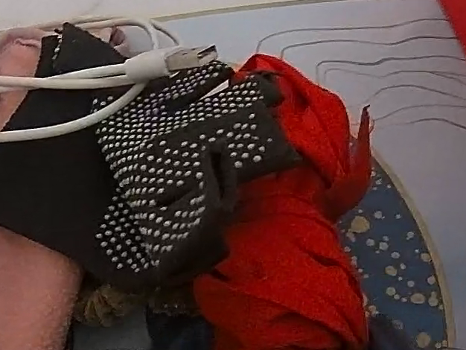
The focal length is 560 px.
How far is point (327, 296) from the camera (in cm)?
13.2
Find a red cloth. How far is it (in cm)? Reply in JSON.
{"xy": [284, 307], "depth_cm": 12.9}
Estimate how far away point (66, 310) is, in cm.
15.8
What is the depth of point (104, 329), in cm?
17.2
